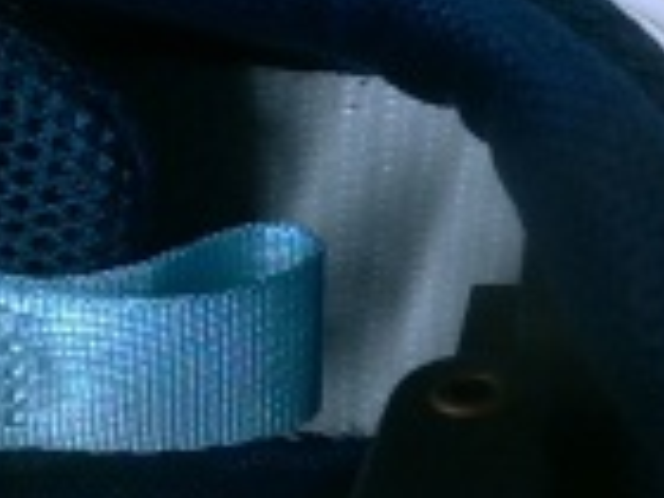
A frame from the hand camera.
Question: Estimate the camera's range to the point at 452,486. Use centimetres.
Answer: 6.7 centimetres

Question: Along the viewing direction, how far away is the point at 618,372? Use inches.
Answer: 2.7 inches

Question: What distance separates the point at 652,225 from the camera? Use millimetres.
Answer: 66 millimetres

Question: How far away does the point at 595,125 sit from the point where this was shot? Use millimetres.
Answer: 69 millimetres

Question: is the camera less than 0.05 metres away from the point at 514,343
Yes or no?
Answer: no

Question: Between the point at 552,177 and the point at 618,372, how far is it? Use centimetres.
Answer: 1.4 centimetres

